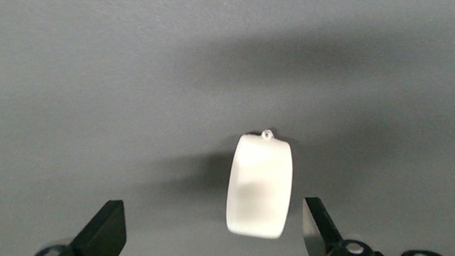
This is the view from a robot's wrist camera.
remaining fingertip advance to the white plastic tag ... 30 millimeters.
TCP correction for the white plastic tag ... Right 23 millimeters and up 7 millimeters.
